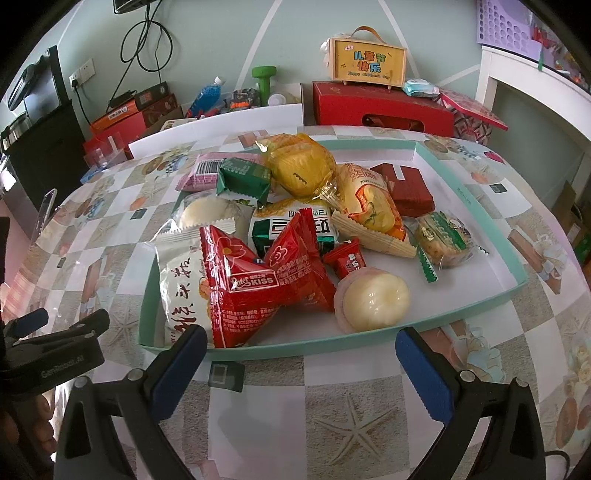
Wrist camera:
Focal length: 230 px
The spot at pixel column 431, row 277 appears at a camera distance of 14.2 cm.
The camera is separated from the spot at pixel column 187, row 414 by 11.1 cm.
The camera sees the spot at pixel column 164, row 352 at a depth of 7.5 cm.
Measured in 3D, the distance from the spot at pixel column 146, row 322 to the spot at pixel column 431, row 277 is 20.4 cm.
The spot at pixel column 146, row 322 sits 13.0 cm from the camera.
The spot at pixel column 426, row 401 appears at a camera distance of 6.6 cm.
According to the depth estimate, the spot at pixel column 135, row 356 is 13.4 cm from the camera.
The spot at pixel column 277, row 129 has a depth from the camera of 34.8 cm.
